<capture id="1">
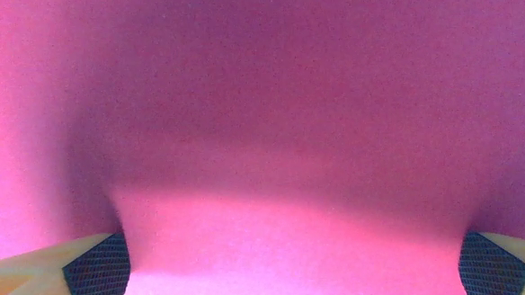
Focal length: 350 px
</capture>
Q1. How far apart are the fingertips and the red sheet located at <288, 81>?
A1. about 0.045 meters

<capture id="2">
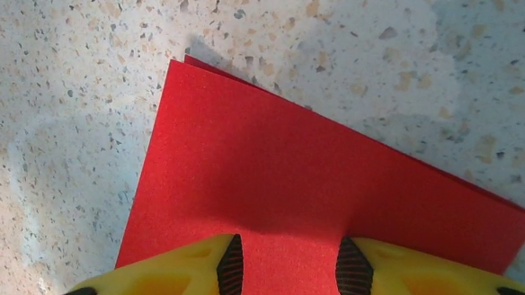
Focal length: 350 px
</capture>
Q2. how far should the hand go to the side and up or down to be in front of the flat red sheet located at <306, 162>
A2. right by 0.003 meters; up by 0.022 meters

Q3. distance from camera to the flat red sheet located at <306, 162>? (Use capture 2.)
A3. about 0.091 meters

